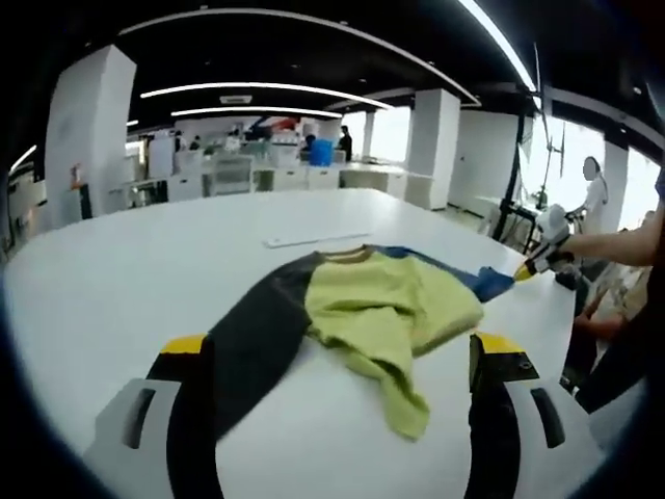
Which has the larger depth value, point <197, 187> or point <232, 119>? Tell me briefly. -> Point <232, 119>, by depth.
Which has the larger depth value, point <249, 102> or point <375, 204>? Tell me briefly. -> Point <249, 102>, by depth.
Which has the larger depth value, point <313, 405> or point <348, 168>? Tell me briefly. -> Point <348, 168>, by depth.
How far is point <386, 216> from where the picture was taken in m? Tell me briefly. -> Around 0.78 m.
